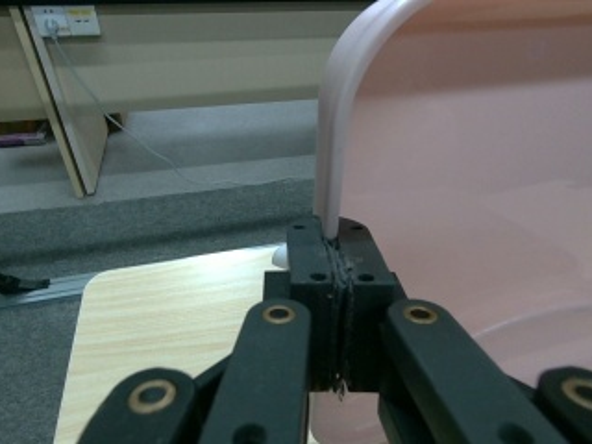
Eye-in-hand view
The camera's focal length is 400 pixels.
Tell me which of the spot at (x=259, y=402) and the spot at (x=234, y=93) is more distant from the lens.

The spot at (x=234, y=93)

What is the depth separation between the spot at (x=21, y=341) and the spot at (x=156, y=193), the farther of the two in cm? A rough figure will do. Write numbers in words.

Fifty-four centimetres

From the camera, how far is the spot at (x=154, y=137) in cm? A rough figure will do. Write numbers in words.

One hundred ninety-five centimetres

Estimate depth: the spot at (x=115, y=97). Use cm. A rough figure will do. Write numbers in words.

One hundred thirty-eight centimetres

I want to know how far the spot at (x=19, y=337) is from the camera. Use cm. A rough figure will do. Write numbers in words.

One hundred five centimetres

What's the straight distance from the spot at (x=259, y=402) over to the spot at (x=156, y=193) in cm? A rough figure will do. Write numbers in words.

One hundred sixty-three centimetres

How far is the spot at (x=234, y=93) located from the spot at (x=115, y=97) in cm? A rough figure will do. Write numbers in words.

Forty-one centimetres

